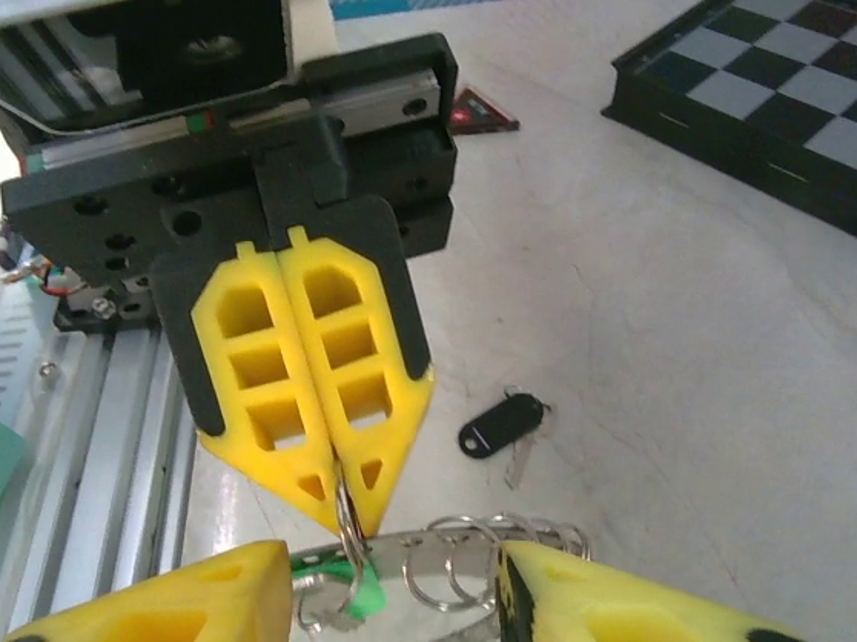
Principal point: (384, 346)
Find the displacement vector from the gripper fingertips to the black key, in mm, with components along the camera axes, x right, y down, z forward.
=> (60, 6, 221)
